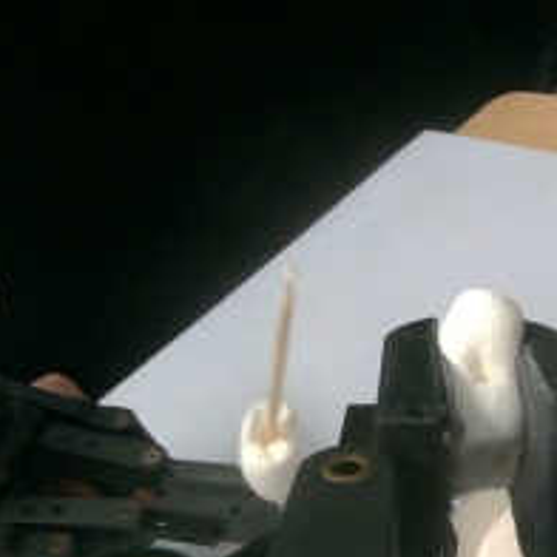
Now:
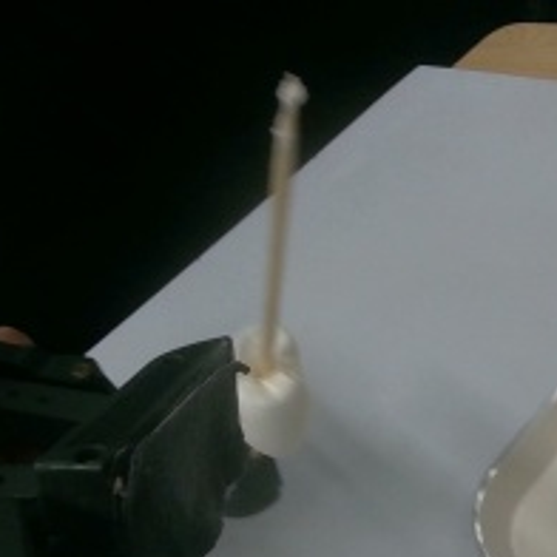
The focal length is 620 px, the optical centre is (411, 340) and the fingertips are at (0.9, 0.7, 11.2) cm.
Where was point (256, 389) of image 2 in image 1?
[263, 452]
